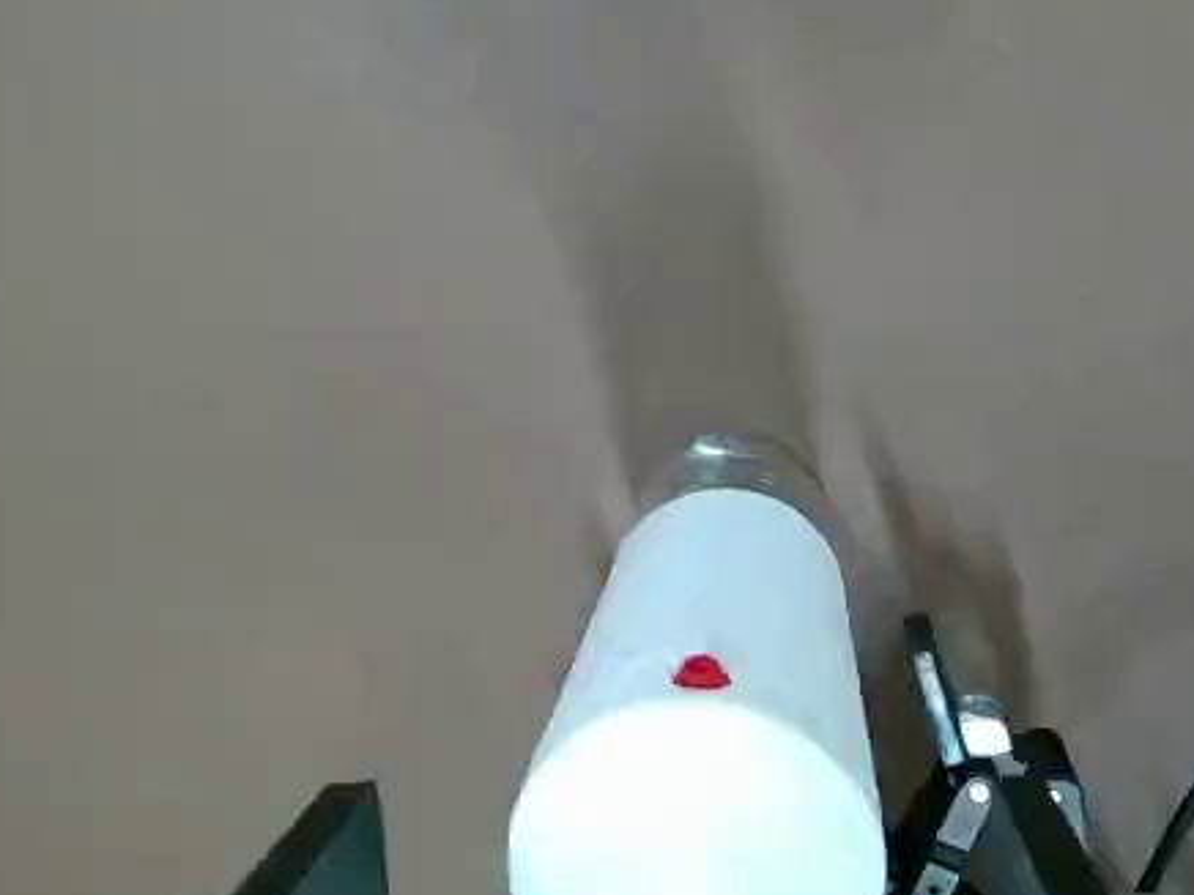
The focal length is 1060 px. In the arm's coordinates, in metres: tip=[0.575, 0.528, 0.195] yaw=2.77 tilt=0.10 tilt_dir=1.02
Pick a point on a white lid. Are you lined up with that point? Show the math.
White lid: pixel (699, 737)
Going straight down, the gripper lands at: (695, 786)
Error right in the picture ≈ 0.001 m
Error up in the picture ≈ 0.011 m
Picture right, in the arm's axes = (cos(yaw), sin(yaw)) = (cos(2.77), sin(2.77)) = (-0.932, 0.363)
Picture up, in the arm's axes = (-sin(yaw), cos(yaw)) = (-0.363, -0.932)
Move = error right × picture right + error up × picture up = 0.001 × (-0.932, 0.363) + 0.011 × (-0.363, -0.932) = (-0.005, -0.010) m
Goal = tip + move = (0.575, 0.528) + (-0.005, -0.010) = (0.570, 0.518) m
Length of the move = √((-0.005)² + (-0.010)²) = 0.011 m
Lined up (within 0.02 m)? 0.011 < 0.02, so yes
